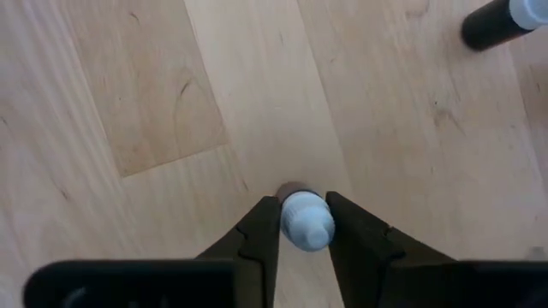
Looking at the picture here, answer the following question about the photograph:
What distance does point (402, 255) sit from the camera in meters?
0.060

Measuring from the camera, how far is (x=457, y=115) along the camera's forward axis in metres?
0.128

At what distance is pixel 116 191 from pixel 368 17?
0.433 ft

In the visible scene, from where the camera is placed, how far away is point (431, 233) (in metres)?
0.128

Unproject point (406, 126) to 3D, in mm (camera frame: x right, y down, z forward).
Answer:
(59, -14, 126)

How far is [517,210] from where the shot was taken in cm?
13.2

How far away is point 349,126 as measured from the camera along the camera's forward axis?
0.123 meters

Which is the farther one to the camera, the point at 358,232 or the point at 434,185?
the point at 434,185

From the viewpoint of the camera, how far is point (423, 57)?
0.414ft

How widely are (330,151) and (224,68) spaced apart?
0.058 metres

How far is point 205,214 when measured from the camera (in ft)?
0.387

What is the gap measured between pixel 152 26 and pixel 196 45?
1.9 cm

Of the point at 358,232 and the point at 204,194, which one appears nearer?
the point at 358,232

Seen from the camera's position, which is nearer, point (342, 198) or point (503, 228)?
point (342, 198)

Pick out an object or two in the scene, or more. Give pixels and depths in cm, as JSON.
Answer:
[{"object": "tiny white-capped bottle", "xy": [306, 224], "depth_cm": 8.3}]

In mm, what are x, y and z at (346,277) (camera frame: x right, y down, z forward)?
(21, 36, 82)

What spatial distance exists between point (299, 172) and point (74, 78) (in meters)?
0.101

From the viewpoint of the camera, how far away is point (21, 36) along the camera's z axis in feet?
0.361
